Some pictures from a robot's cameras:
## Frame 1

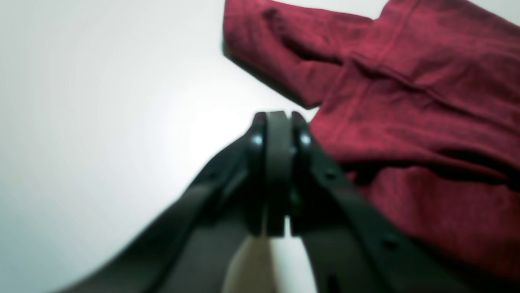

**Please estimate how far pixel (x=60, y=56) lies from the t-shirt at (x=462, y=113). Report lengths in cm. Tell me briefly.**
Straight line: 23 centimeters.

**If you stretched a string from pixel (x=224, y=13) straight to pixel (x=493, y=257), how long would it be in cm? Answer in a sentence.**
It's about 19 centimeters.

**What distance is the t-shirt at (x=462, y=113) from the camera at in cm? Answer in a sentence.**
It's 17 centimeters away.

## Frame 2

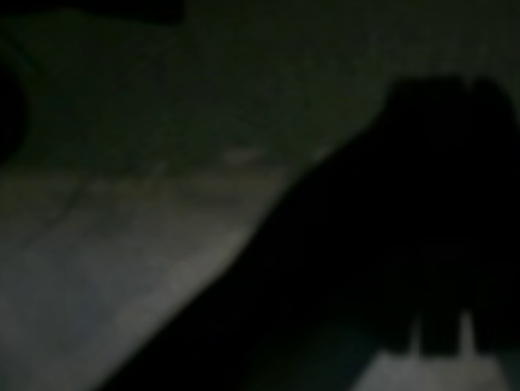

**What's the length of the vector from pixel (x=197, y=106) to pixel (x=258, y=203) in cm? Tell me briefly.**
Roughly 13 centimeters.

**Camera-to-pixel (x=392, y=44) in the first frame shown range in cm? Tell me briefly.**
19 centimeters.

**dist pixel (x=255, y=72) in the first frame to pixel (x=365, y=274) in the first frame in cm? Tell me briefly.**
About 14 centimeters apart.

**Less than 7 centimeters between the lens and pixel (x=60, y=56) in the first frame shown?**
No.

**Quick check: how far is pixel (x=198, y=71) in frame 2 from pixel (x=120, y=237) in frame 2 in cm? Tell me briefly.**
25 centimeters or so.

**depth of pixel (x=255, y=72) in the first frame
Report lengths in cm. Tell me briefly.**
18 centimeters.

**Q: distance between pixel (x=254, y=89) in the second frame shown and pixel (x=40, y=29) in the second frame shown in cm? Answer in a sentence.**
My estimate is 21 centimeters.

